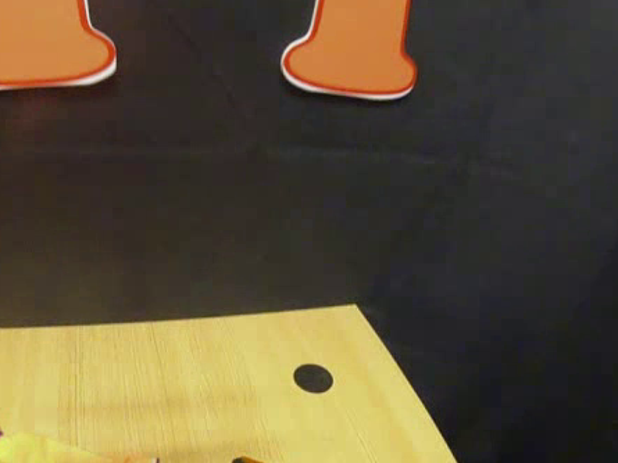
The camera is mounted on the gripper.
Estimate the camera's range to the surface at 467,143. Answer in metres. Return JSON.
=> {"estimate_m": 0.588}
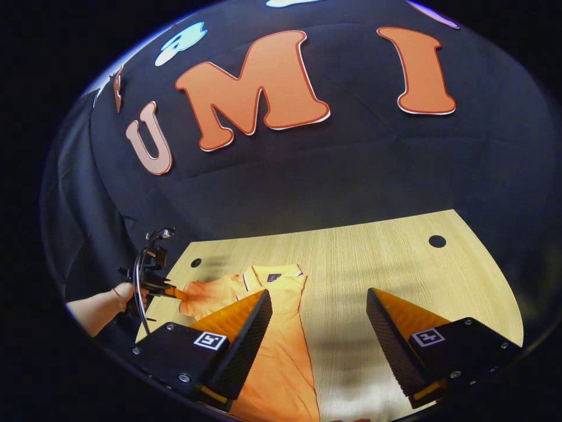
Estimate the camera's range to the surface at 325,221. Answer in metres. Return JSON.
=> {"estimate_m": 0.601}
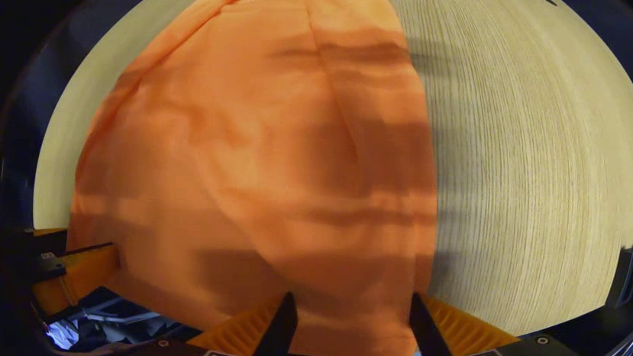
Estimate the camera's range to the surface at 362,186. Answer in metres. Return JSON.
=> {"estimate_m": 0.149}
